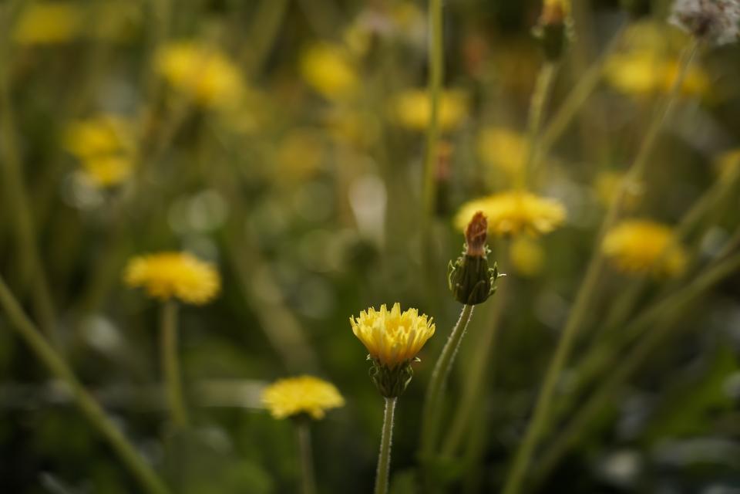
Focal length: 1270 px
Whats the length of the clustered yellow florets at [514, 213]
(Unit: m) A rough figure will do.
0.04 m
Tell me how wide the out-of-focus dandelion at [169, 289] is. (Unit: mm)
34 mm
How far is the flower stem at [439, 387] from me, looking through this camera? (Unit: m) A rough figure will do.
0.43 m
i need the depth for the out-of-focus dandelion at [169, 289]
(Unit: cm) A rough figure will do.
49 cm
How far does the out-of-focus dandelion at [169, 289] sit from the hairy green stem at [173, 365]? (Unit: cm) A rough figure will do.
3 cm
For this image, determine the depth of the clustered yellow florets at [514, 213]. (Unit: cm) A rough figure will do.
46 cm
